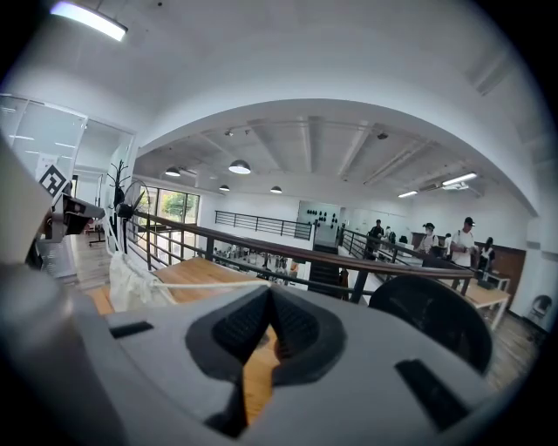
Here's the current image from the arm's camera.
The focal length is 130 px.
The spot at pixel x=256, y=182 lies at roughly 276.7 in from the camera.
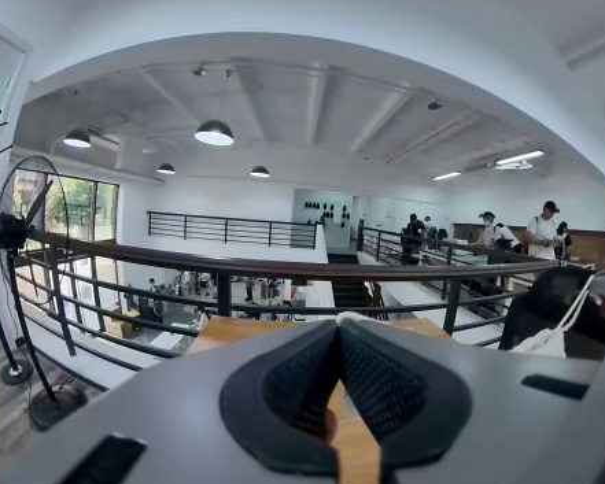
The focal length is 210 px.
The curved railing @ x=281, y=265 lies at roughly 38.1 in from the camera.
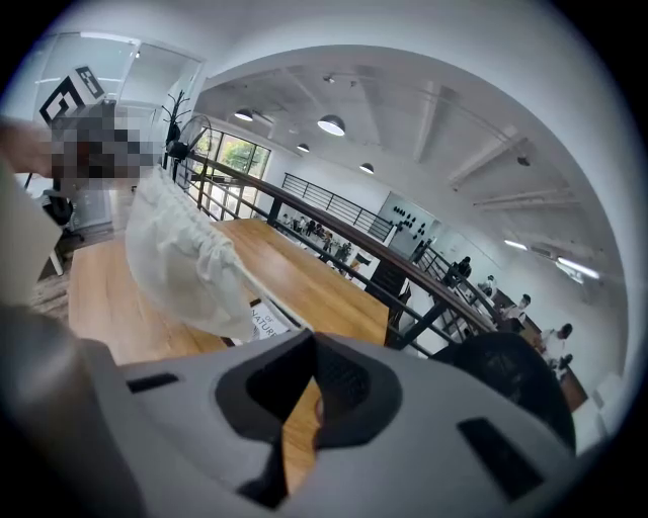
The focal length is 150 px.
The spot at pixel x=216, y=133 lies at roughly 162.9 in from the camera.
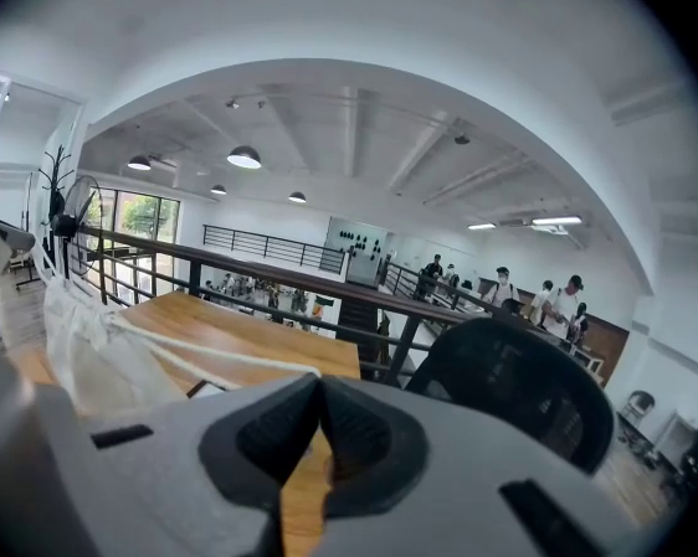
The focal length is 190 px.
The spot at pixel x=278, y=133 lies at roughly 144.3 in from the camera.
